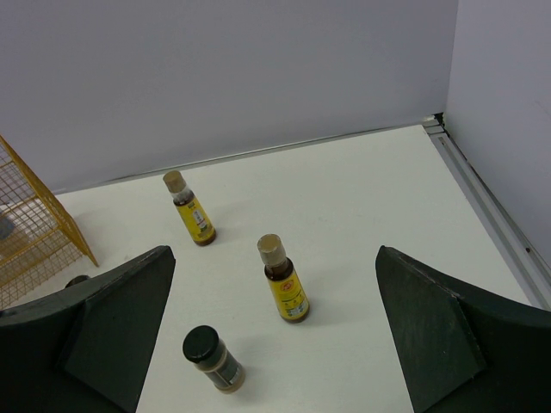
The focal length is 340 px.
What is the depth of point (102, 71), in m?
0.693
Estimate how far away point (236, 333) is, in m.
0.475
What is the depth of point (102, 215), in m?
0.763
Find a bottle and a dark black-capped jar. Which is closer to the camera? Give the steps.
Bottle: pixel (200, 227), depth: about 58.8 cm
Dark black-capped jar: pixel (205, 350), depth: about 35.5 cm
Depths: 35.5 < 58.8
Closer to the camera: dark black-capped jar
